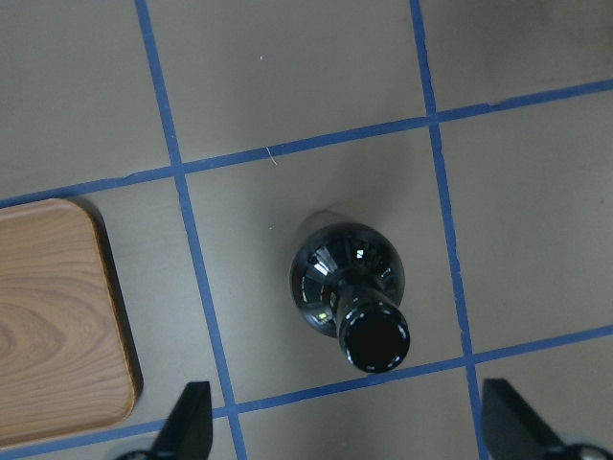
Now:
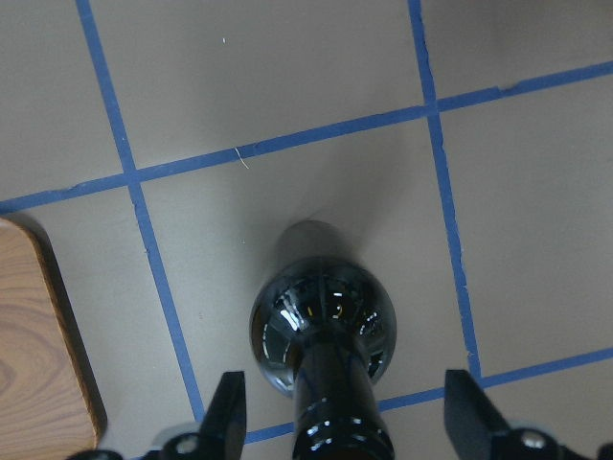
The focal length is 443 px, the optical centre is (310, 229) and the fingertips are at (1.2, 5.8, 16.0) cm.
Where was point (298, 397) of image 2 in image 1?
[337, 305]
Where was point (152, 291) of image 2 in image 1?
[190, 269]
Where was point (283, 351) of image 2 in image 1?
[318, 293]
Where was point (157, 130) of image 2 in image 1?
[201, 131]
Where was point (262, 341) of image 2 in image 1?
[301, 290]
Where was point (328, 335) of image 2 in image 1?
[354, 272]
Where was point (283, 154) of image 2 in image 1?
[306, 154]
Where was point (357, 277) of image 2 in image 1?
[376, 239]
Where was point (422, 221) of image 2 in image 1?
[423, 215]
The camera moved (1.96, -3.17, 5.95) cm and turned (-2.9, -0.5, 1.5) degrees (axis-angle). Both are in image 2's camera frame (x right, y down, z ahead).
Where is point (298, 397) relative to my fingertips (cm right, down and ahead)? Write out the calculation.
Match in image 1: (337, 305)
Lens distortion: small
Without the rotation = (337, 305) rotated by (2.9, 0.5, -1.5) degrees = (342, 281)
Disparity in y = 281 - 397 = -116 px
Pixels from centre = 281 - 229 = 52 px
Depth = (focal length × move down - pixels from centre × move ahead) / disparity = (443 × (-3.17) - 52 × 5.95) / (-116) = (-1404.31 - 309.4) / (-116) = -1713.71 / (-116) = 14.8 cm
Right of the camera = (x - centre x) × depth / focal length = (298 - 310) × 14.8 / 443 = -0.4 cm
Down from the camera = (y - centre y) × depth / focal length = (397 - 229) × 14.8 / 443 = 5.6 cm
From the fingertips = (right, down, depth) - fingertips = (-0.4, 5.6, 14.8) - (1.2, 5.8, 16.0) = (-1.6, -0.2, -1.2) cm
If I closed now, would that point be between the fingertips? yes
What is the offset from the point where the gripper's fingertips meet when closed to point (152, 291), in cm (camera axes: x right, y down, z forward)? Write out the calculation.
Match in image 1: (190, 269)
Lens distortion: small
Without the rotation = (190, 269) rotated by (2.9, 0.5, -1.5) degrees = (195, 249)
Disparity in x = 195 - 152 = 43 px
Pixels from centre = 195 - 310 = -115 px
Depth = (focal length × move right - pixels from centre × move ahead) / disparity = (443 × 1.96 - (-115) × 5.95) / 43 = (868.28 - (-684.25)) / 43 = 1552.53 / 43 = 36.1 cm
Right of the camera = (x - centre x) × depth / focal length = (152 - 310) × 36.1 / 443 = -12.9 cm
Down from the camera = (y - centre y) × depth / focal length = (291 - 229) × 36.1 / 443 = 5.1 cm
From the fingertips = (right, down, depth) - fingertips = (-12.9, 5.1, 36.1) - (1.2, 5.8, 16.0) = (-14.1, -0.7, 20.1) cm
If I closed now, would that point be between the fingertips? no
